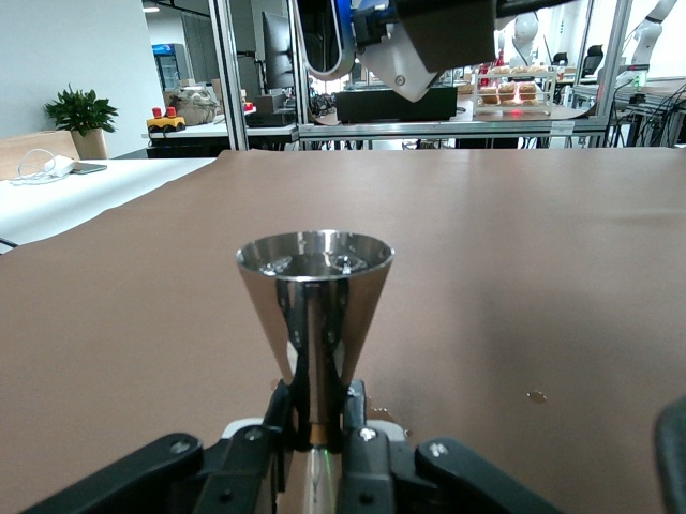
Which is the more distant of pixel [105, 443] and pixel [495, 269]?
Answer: pixel [495, 269]
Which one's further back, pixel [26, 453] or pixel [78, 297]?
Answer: pixel [78, 297]
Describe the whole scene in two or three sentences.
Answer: A black gripper holds a shiny metal jigger upright above a large covered work surface with a few drops of liquid on it. Behind it are metal frames, robot arms and cluttered tables in a bright lab or workshop. There is some greenery off to the left.
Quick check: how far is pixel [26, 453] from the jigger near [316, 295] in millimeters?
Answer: 266
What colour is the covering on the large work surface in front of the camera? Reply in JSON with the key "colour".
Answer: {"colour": "brown"}
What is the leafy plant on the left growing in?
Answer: The leafy plant is in a beige pot.
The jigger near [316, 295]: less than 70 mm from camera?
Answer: nope
